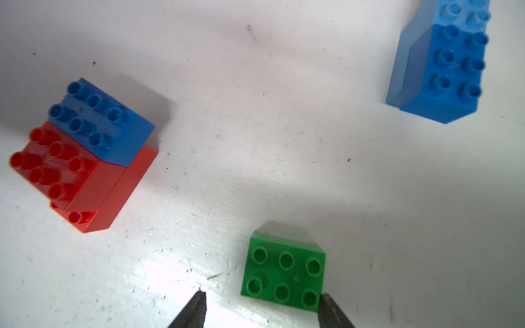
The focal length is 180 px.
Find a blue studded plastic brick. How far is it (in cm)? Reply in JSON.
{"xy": [93, 119], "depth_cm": 9.9}
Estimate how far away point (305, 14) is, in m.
0.13
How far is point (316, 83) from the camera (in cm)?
12.9
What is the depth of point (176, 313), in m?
0.13
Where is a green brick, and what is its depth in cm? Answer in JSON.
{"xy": [285, 263], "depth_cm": 10.1}
